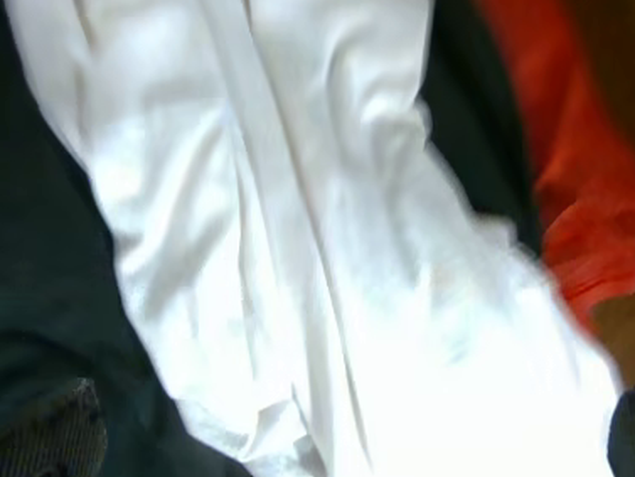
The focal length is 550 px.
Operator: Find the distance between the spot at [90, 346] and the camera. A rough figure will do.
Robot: 17 cm
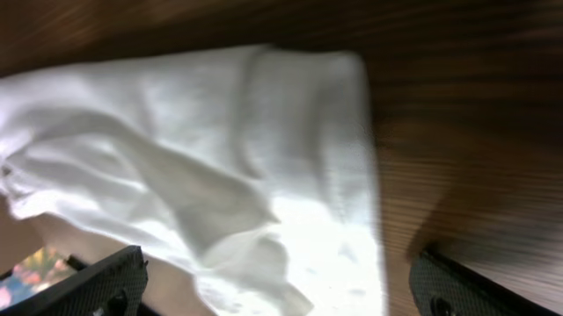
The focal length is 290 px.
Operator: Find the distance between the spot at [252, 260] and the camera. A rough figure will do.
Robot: 14 cm
